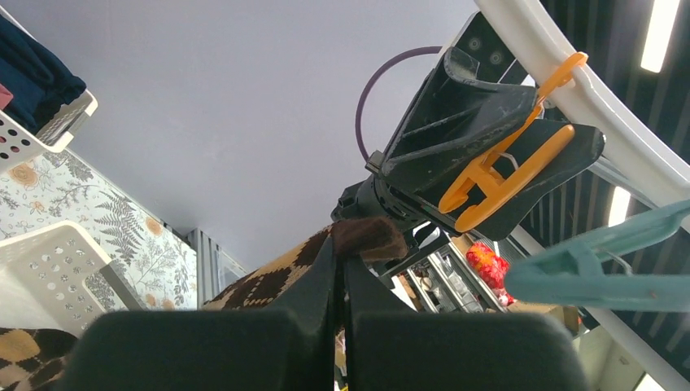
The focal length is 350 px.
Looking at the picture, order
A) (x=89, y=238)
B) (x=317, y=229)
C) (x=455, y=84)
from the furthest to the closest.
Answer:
1. (x=317, y=229)
2. (x=89, y=238)
3. (x=455, y=84)

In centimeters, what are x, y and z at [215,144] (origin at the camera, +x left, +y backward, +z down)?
(28.5, -75.4, -11.8)

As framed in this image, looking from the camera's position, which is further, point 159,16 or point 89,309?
point 159,16

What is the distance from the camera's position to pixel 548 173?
0.14 meters

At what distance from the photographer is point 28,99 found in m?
0.48

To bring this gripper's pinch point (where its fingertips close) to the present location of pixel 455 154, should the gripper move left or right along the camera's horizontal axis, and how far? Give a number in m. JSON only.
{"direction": "right", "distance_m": 0.049}

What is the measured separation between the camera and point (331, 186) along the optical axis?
0.93m

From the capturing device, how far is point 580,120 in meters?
0.13

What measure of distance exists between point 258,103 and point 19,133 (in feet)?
1.32

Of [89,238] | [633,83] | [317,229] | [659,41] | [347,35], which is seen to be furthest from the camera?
[633,83]

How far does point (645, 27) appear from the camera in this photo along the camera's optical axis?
2085mm

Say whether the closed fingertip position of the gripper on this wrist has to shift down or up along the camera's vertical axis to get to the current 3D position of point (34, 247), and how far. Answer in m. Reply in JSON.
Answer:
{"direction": "down", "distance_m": 0.034}

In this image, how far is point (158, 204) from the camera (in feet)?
2.58

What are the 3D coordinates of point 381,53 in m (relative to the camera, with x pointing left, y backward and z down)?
(-0.074, -0.758, -0.317)

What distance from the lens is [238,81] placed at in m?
0.69

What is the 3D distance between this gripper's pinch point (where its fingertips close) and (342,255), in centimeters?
2.8

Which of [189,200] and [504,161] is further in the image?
[189,200]

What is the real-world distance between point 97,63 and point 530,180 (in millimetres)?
716

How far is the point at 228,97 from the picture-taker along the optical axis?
2.316ft

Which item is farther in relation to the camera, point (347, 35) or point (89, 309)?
point (347, 35)

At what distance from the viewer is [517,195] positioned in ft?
0.51

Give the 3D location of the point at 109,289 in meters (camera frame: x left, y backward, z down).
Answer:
(0.288, -0.419, 0.109)

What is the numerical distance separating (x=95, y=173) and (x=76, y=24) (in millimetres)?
246

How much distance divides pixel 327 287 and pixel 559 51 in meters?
0.12

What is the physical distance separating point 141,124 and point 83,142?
0.11 m

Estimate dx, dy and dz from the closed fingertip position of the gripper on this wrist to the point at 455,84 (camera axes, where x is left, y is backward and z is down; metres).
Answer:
(-0.059, -0.034, -0.079)

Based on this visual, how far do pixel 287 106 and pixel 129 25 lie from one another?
309mm
